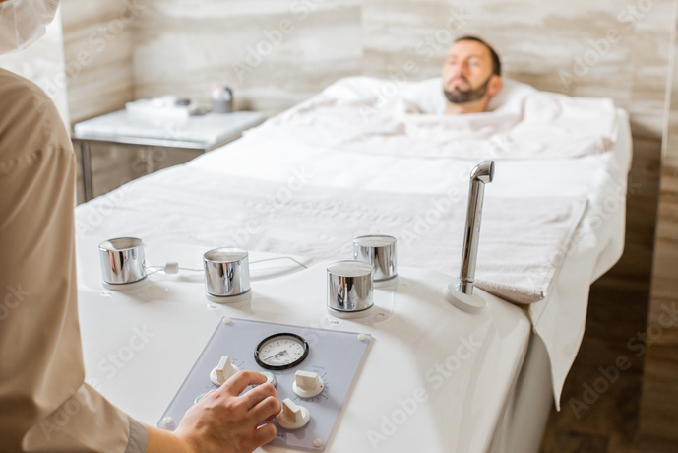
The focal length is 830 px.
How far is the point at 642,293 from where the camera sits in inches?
109

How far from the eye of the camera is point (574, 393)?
8.91 feet

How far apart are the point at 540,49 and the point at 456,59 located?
394mm

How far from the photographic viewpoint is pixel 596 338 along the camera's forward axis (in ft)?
9.21

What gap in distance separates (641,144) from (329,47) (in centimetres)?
111

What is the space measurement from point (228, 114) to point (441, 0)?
857mm

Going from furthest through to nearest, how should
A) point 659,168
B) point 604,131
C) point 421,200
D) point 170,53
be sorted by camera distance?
1. point 170,53
2. point 659,168
3. point 604,131
4. point 421,200

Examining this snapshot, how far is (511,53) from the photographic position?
2.73m

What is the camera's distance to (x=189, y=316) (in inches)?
46.6

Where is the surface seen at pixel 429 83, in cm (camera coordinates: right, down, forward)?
(29, -45, 263)

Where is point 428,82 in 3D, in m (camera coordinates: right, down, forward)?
(0.28, -0.46, 2.64)

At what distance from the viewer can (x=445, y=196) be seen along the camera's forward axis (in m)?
1.73

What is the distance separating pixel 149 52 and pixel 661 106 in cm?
186

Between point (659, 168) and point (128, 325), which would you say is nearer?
point (128, 325)

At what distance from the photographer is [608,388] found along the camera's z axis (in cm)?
274

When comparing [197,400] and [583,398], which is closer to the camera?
[197,400]

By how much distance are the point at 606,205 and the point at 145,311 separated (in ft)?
3.34

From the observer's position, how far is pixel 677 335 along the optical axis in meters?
2.40

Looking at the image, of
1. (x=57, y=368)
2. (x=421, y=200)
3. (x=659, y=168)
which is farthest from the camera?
(x=659, y=168)

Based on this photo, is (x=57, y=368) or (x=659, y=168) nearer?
(x=57, y=368)

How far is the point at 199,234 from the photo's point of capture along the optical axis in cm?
149

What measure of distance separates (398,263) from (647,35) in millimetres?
1619

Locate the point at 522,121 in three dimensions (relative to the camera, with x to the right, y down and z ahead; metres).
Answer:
(0.53, -0.30, 2.40)
